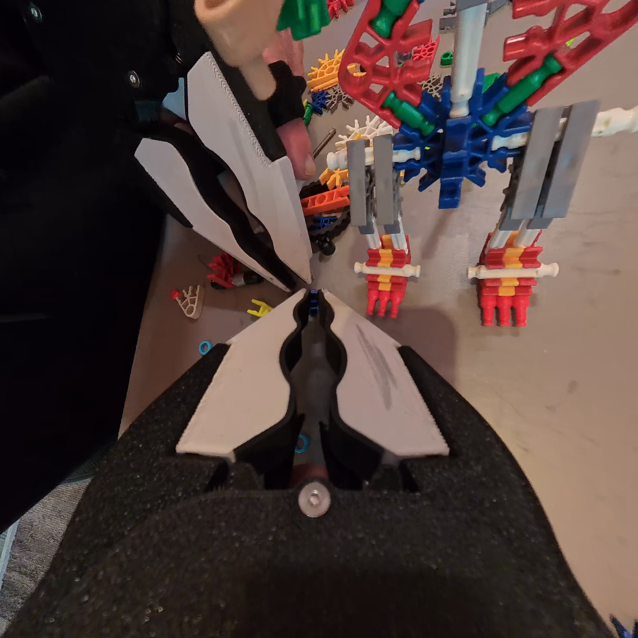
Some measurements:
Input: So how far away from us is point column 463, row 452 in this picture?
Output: Its depth is about 0.063 m.
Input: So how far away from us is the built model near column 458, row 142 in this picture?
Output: Its depth is about 0.081 m.
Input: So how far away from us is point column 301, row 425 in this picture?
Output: Its depth is about 0.150 m.
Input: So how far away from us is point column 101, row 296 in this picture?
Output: Its depth is about 0.194 m.
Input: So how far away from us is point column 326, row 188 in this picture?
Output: Its depth is about 0.185 m.
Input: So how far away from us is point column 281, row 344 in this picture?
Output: Its depth is about 0.096 m.
